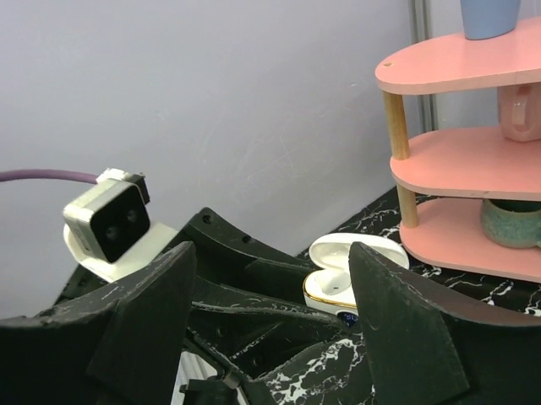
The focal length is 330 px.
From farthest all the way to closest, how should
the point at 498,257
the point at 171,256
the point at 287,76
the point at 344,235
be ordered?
the point at 287,76, the point at 498,257, the point at 344,235, the point at 171,256

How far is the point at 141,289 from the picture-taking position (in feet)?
0.299

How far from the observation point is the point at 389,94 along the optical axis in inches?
19.89

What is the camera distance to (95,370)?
67 mm

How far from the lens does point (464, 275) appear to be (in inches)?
23.01

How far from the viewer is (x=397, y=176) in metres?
0.551

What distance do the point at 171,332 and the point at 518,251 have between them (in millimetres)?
625

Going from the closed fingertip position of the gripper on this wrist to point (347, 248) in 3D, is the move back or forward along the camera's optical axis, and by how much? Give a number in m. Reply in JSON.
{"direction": "forward", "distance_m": 0.029}

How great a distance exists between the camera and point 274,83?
63.0 centimetres

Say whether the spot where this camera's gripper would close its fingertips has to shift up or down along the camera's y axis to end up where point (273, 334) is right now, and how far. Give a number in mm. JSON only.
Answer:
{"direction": "down", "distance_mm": 55}

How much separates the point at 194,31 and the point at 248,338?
507 mm

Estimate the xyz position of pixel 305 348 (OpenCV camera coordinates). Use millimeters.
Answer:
(18, 81, 187)

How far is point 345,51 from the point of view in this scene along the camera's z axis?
0.672 metres

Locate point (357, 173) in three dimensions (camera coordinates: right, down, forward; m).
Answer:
(0.205, -0.081, 0.816)

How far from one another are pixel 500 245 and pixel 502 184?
16.5 cm

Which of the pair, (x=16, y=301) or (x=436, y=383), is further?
(x=16, y=301)

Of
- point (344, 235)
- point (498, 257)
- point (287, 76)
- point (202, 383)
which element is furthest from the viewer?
point (287, 76)

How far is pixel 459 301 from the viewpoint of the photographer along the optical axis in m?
0.081

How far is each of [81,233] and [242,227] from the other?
53.5cm

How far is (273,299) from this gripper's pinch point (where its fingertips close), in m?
0.052

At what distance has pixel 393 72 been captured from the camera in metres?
0.467

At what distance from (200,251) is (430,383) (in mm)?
179

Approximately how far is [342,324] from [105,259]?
14.4 centimetres

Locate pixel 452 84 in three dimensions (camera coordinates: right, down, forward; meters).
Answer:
(0.214, -0.145, 0.392)

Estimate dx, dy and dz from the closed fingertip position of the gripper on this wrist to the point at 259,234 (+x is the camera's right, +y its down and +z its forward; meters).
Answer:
(-0.030, 0.046, 0.604)

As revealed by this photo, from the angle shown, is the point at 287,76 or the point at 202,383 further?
the point at 287,76

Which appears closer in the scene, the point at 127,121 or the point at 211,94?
the point at 127,121
